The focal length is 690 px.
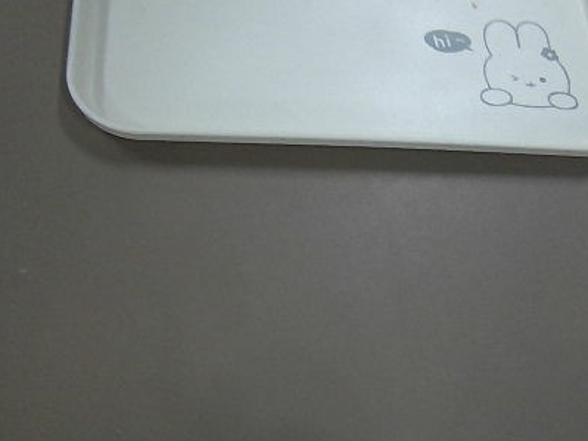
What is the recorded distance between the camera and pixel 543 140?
37.6 cm

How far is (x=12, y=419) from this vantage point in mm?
286

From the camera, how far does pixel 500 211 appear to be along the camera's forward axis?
35.4cm

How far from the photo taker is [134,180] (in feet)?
1.12

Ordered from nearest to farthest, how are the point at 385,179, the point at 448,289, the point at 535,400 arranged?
the point at 535,400 < the point at 448,289 < the point at 385,179

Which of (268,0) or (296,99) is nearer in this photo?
(296,99)

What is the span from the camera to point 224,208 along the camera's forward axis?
34.0cm

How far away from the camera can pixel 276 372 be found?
304 millimetres

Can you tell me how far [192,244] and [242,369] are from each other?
6.5 centimetres

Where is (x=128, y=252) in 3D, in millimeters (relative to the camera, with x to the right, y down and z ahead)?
(-75, 15, 325)

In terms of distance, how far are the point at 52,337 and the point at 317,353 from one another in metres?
0.12

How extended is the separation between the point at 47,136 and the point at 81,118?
18mm

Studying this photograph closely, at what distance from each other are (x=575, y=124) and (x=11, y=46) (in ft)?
1.00

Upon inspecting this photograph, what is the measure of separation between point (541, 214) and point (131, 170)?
21.1 centimetres

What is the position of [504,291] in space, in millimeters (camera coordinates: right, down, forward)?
(105, 35, 333)

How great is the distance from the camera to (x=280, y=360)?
30.7 centimetres

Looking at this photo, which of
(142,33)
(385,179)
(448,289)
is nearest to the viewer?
(448,289)

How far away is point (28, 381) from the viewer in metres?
0.29

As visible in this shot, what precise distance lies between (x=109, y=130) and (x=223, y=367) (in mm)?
130

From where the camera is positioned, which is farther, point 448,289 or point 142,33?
point 142,33

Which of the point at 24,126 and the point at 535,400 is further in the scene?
the point at 24,126

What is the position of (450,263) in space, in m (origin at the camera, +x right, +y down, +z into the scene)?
(0.078, 0.021, 0.338)

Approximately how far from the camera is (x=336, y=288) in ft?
1.07
